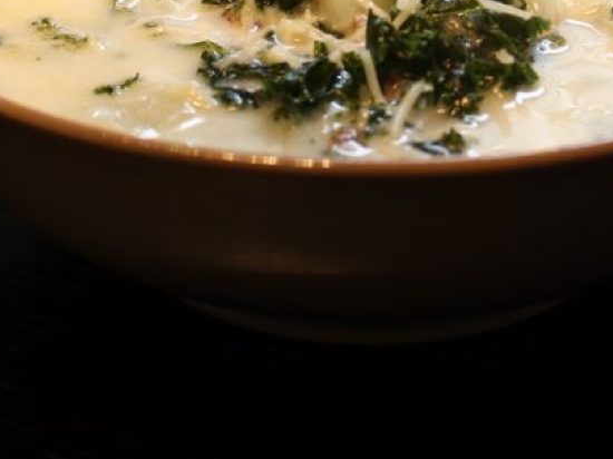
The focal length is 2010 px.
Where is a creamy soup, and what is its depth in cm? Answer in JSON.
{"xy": [371, 1], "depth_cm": 40.0}
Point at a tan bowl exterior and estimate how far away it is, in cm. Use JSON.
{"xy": [373, 204], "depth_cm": 30.7}
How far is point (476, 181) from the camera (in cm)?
30.5
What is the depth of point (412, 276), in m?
0.318
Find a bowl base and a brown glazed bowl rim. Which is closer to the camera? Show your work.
Bowl base: pixel (371, 326), depth ~ 34.2 cm
Brown glazed bowl rim: pixel (349, 164), depth ~ 30.3 cm
Comparison: 30.3 < 34.2
Answer: brown glazed bowl rim
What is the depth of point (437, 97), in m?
0.375
